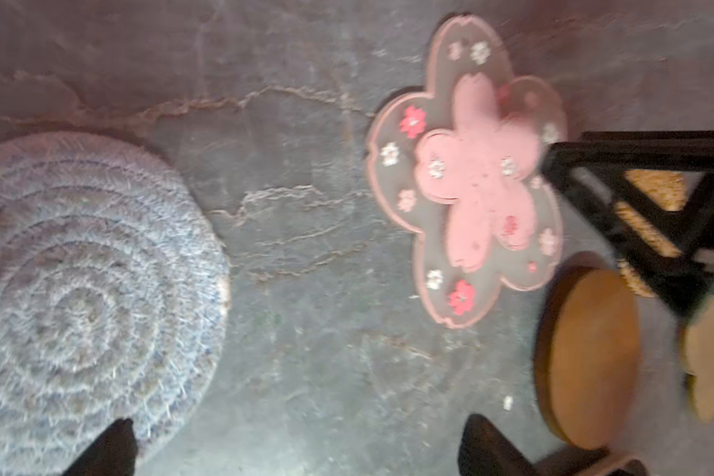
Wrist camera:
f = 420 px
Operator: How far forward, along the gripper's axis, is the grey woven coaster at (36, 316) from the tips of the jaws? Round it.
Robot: 4 centimeters.
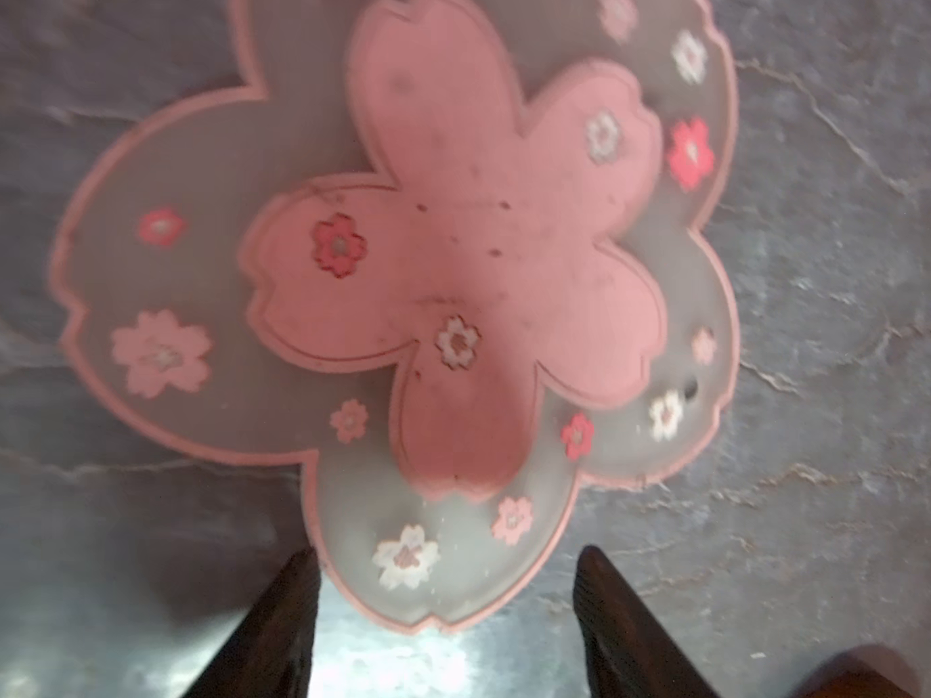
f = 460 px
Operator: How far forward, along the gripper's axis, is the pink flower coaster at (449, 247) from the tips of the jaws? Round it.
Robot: 3 centimeters.
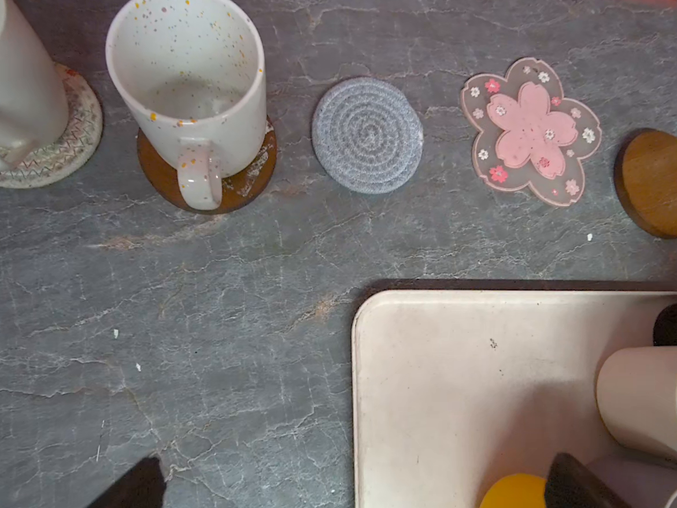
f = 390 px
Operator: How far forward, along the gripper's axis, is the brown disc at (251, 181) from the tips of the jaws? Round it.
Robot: 25 centimeters.
